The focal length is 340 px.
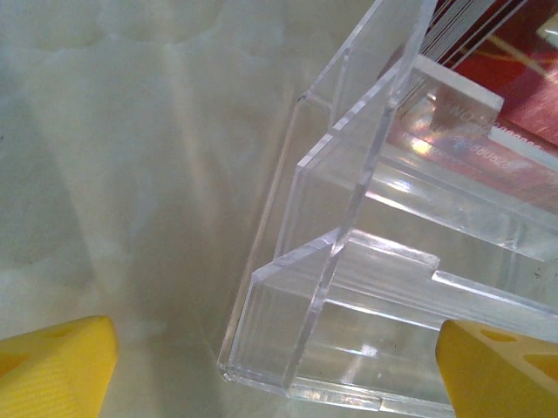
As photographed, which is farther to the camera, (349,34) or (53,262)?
(349,34)

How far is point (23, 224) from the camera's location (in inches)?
3.65

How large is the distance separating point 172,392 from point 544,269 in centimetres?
15.7

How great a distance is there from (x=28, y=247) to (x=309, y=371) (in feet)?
0.307

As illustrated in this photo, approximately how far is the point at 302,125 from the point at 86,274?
81 millimetres

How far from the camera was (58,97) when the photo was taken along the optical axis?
0.312ft

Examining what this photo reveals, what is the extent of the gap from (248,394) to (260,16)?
0.123m

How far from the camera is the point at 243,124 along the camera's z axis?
0.360 ft

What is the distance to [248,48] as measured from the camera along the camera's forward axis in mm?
110

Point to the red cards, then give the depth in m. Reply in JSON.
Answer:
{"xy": [524, 52], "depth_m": 0.060}

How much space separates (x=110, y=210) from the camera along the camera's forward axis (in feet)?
0.324

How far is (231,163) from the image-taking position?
109mm

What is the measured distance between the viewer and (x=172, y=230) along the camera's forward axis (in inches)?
4.08

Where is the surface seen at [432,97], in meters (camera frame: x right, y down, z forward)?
(0.032, -0.023, 0.068)

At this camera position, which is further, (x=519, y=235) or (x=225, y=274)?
(x=519, y=235)

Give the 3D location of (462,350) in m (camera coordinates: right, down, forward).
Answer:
(0.046, 0.034, 0.083)

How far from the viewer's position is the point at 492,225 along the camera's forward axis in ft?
0.440
